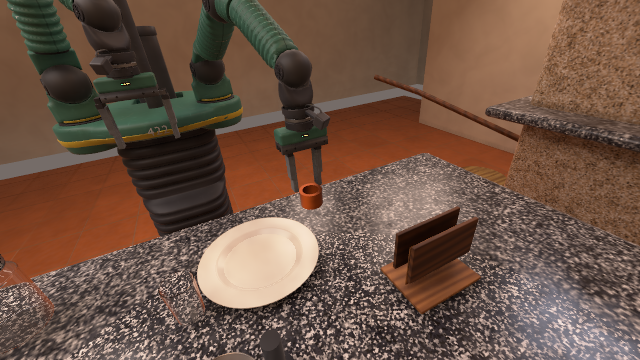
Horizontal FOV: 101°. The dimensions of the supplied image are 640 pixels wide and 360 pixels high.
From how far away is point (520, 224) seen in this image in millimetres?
677

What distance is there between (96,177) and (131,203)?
41.26 inches

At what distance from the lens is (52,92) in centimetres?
74.1

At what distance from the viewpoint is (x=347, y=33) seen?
5263mm

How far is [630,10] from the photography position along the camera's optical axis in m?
0.872

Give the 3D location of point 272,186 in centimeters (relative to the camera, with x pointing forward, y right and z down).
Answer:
(271.8, -48.7, 6.7)

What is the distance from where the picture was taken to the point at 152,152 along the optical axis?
0.908m

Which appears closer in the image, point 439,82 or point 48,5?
point 48,5

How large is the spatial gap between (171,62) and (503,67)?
14.957ft

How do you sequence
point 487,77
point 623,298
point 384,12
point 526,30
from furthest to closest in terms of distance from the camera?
point 384,12 > point 487,77 > point 526,30 > point 623,298

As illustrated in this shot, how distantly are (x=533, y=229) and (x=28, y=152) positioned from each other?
579.4cm

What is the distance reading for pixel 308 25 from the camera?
4.872 metres

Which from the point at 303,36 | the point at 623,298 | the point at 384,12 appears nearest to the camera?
the point at 623,298

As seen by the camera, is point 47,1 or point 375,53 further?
point 375,53

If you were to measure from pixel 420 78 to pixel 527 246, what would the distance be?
670.6 centimetres

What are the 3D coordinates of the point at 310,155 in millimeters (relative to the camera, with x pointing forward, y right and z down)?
(3318, -119, -307)

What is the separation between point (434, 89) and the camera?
3.676 m

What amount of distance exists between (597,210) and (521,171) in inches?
12.41

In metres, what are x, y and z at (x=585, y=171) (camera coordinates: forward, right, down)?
(1.094, 1.096, -0.035)

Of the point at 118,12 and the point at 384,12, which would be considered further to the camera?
the point at 384,12

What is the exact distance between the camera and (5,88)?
350.4cm

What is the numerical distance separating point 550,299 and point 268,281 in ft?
1.799

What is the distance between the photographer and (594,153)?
1.053 m
